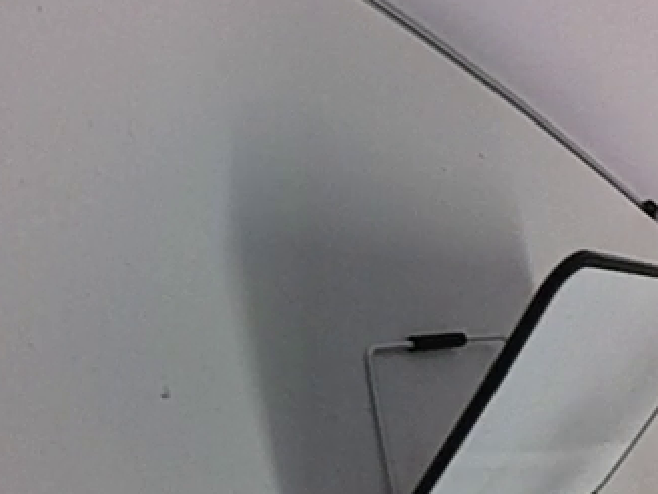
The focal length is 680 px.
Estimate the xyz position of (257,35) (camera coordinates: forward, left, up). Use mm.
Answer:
(463, 50, 148)

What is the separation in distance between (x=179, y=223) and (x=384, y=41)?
29.6 cm

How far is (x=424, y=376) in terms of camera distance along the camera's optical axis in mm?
450

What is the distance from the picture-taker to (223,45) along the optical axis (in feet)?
1.432

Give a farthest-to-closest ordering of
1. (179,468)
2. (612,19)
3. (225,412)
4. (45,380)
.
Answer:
(612,19) > (225,412) > (179,468) > (45,380)

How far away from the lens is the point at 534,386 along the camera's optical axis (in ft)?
0.922

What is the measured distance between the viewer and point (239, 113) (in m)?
0.423

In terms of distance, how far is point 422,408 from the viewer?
0.437 metres

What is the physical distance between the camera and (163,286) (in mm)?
340

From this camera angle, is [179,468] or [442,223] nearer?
[179,468]

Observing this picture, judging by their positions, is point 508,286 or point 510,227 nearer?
point 508,286

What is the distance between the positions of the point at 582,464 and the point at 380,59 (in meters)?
0.356

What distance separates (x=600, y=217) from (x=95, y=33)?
0.617 metres

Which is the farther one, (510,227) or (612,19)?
(612,19)

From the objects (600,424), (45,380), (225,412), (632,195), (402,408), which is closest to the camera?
(45,380)

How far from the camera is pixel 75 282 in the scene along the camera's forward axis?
1.009 feet

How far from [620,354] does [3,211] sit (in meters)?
0.317

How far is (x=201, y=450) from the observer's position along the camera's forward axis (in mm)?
320

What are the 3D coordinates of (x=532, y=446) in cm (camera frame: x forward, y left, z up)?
(32.5, -10.4, -10.0)

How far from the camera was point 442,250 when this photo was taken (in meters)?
0.517

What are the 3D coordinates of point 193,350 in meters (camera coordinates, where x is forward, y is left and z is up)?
(0.338, 0.069, -0.052)

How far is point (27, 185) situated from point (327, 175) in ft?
0.683

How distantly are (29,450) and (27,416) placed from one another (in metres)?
0.015
